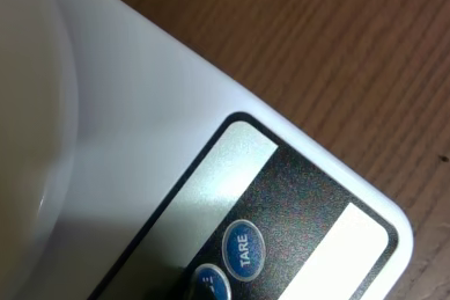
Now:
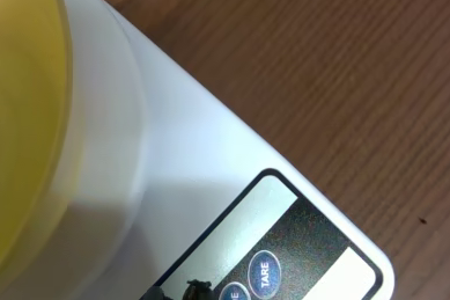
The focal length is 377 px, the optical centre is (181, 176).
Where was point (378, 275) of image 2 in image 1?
[392, 233]
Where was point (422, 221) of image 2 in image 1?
[443, 159]
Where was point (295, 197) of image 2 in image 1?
[275, 146]
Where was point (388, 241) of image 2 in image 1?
[400, 188]
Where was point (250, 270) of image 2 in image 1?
[224, 247]
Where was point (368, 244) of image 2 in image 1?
[375, 197]
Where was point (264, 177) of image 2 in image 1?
[232, 124]
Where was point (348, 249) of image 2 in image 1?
[350, 206]
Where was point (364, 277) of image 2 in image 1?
[374, 238]
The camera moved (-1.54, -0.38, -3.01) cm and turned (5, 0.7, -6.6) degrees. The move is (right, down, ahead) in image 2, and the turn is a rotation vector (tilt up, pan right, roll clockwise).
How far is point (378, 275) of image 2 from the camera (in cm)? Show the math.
Same point in image 1: (392, 233)
Lens distortion: small
Corrected for the turn = (392, 233) rotated by (-5, -0.7, 6.6) degrees = (380, 291)
Disparity in y = 291 - 275 = 16 px
Pixels from centre = 291 - 176 = 115 px
Depth = (focal length · move down - pixels from centre · move ahead) / disparity = (377 · (-0.38) - 115 · (-3.01)) / 16 = (-143.26 - (-346.15)) / 16 = 202.89 / 16 = 12.7 cm
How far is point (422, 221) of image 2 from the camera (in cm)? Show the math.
Same point in image 1: (443, 159)
Lens distortion: small
Corrected for the turn = (443, 159) rotated by (-5, -0.7, 6.6) degrees = (435, 222)
Disparity in x = 435 - 422 = 13 px
Pixels from centre = 435 - 181 = 254 px
Depth = (focal length · move right - pixels from centre · move ahead) / disparity = (377 · (-1.54) - 254 · (-3.01)) / 13 = (-580.58 - (-764.54)) / 13 = 183.96 / 13 = 14.2 cm
